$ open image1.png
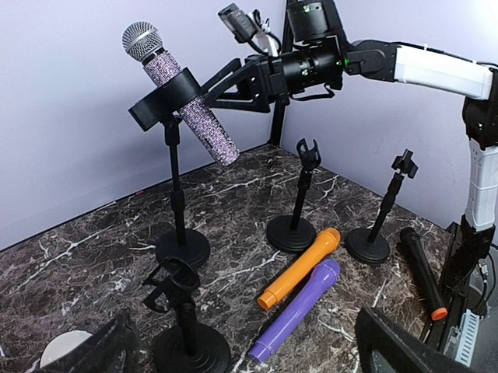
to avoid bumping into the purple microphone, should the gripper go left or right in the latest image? left
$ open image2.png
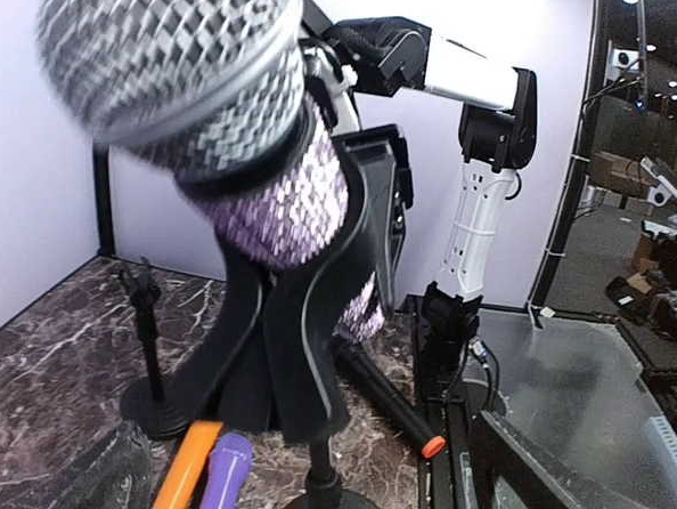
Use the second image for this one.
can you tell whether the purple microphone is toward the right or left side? left
